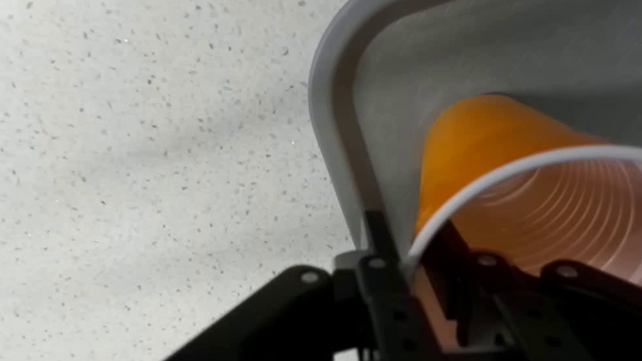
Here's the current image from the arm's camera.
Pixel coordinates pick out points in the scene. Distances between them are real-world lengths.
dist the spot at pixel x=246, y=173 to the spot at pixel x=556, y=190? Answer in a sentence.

The Euclidean distance from the spot at pixel x=246, y=173 to the spot at pixel x=556, y=190 measures 154 millimeters.

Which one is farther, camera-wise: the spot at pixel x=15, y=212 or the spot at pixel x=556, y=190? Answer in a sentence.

When the spot at pixel x=15, y=212 and the spot at pixel x=556, y=190 are compared by camera distance, the farther is the spot at pixel x=15, y=212.

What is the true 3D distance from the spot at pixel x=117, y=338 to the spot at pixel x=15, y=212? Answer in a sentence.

The direct distance between the spot at pixel x=117, y=338 and the spot at pixel x=15, y=212 works out to 105 millimeters.

